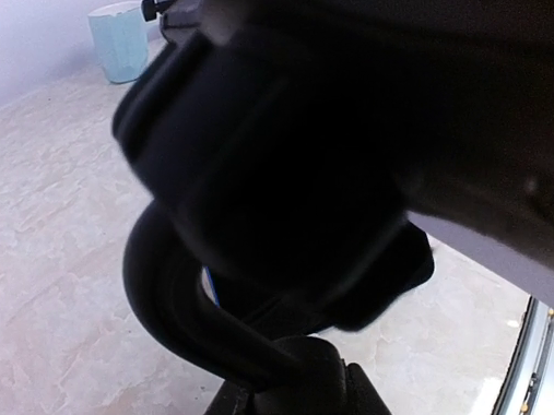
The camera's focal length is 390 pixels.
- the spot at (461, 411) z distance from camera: 19.1 centimetres
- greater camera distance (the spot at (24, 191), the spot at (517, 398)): the spot at (24, 191)
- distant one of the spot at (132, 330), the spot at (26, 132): the spot at (26, 132)
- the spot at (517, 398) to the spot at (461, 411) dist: 4.1 centimetres
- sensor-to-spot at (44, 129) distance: 43.8 centimetres
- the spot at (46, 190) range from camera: 34.5 centimetres
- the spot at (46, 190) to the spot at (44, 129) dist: 14.5 centimetres
